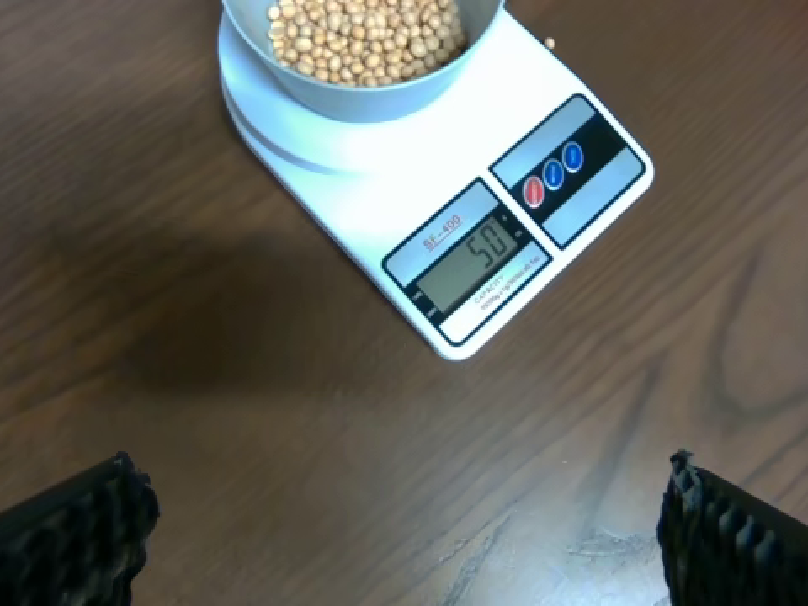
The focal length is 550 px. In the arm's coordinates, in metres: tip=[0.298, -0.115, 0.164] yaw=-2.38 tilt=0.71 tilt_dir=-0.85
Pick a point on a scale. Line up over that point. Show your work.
Scale: at (542, 219)
Spot straight below the gripper: (396, 463)
Offset right in the picture ≈ 0.071 m
Offset up in the picture ≈ 0.119 m
Picture right, in the arm's axes = (cos(yaw), sin(yaw)) = (cos(-2.38), sin(-2.38)) = (-0.724, -0.690)
Picture up, in the arm's axes = (-sin(yaw), cos(yaw)) = (0.690, -0.724)
Move = offset right * picture right + offset up * picture up = 0.071 * (-0.724, -0.690) + 0.119 * (0.690, -0.724) = (0.031, -0.135) m
New position = tip + move = (0.298, -0.115) + (0.031, -0.135) = (0.329, -0.250) m
Length of the move = sqrt(0.031^2 + (-0.135)^2) = 0.139 m
Lined up to begin with (within 0.02 m)? 0.139 >= 0.02, so no
